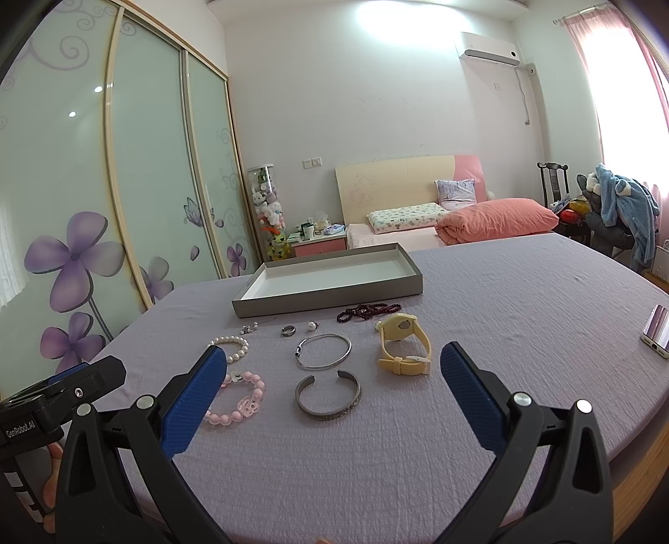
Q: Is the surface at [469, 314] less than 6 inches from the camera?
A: No
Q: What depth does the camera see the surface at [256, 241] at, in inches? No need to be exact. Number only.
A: 98
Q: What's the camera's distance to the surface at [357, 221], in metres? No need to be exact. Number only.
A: 2.38
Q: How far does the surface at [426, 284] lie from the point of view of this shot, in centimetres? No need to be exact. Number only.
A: 44
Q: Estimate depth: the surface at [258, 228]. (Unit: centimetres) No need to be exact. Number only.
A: 250
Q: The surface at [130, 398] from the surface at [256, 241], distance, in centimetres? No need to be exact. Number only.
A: 236
